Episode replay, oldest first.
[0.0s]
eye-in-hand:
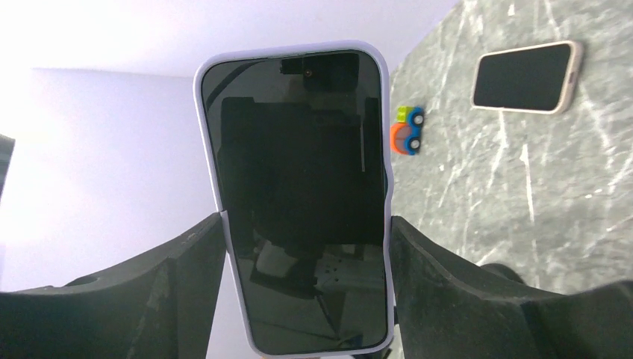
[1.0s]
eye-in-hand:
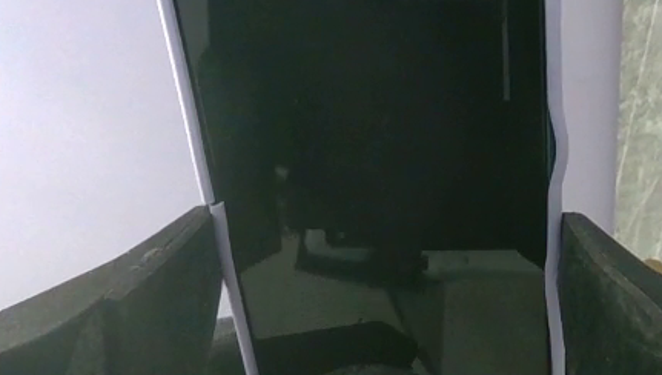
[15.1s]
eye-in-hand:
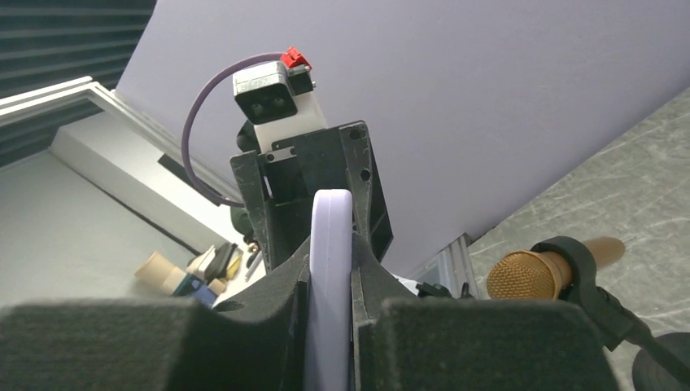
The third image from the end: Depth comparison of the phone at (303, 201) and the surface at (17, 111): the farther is the surface at (17, 111).
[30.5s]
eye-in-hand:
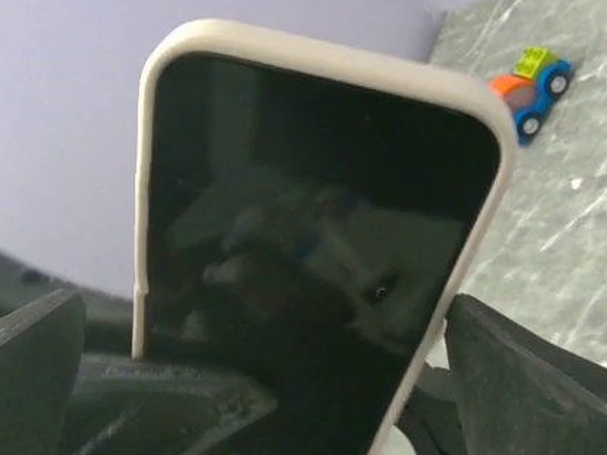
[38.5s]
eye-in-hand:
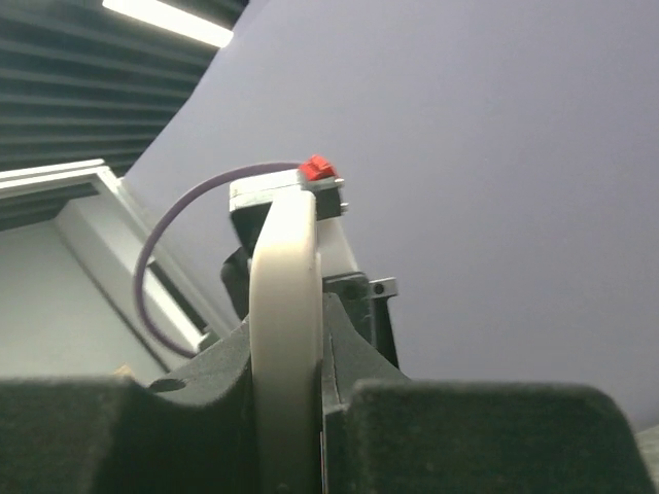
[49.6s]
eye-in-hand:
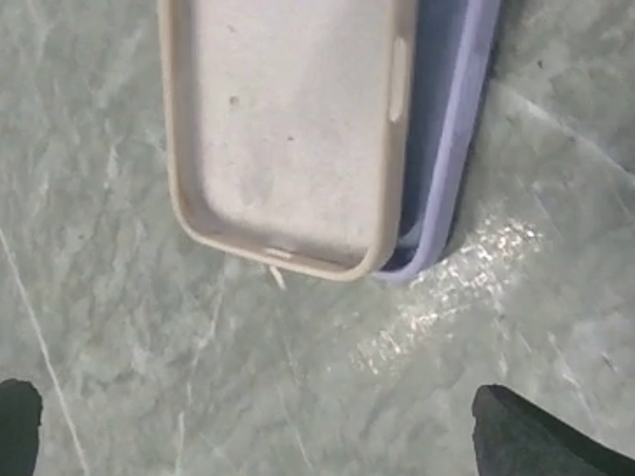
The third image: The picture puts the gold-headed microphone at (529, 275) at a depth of 10.2 inches.
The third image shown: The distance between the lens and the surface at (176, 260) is 124.6 inches.
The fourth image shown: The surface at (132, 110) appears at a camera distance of 29.7 inches.
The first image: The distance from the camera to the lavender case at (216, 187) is 5.3 inches.
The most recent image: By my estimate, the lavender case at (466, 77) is 7.6 inches from the camera.
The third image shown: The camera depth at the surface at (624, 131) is 28.1 inches.
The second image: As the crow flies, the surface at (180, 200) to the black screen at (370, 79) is 28.4 inches.
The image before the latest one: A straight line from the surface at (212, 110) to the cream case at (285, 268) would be 30.2 inches long.
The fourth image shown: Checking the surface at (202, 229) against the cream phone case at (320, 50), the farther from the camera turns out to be the surface at (202, 229).
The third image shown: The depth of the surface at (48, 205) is 108.8 inches.
